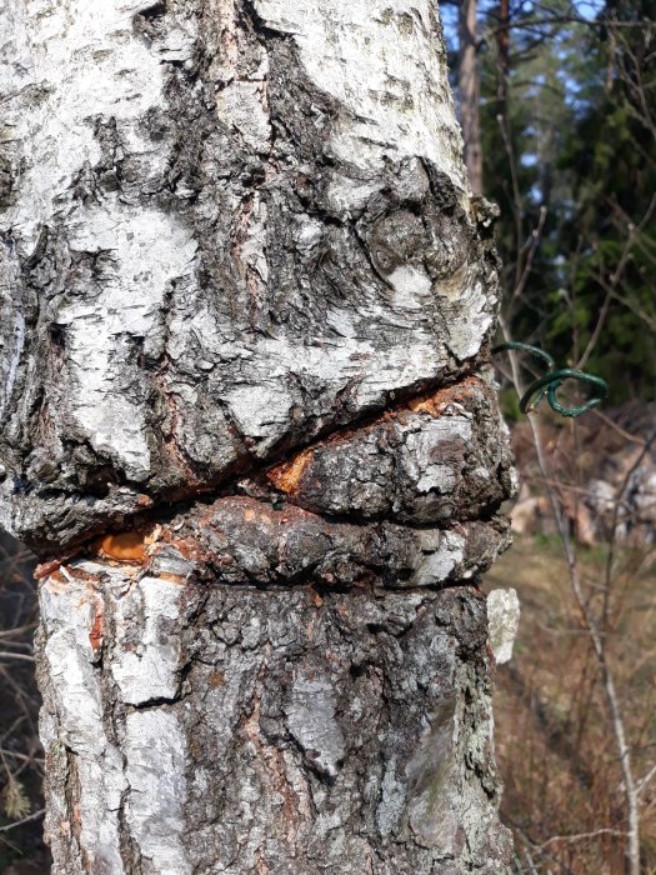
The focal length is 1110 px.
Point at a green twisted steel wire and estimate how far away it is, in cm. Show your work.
Pixel: (555, 383)
Edge pixels: (492, 350), (597, 405)
Apparent span = √((597 - 492)² + (405 - 350)²) = 119 px
True span ≈ 6.0 cm
Distance from the camera = focal length × true span / apparent span = 1110 × 6.0 / 119 = 56.0 cm
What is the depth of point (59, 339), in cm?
44.0
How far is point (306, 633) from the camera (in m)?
0.453
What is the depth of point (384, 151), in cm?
44.9
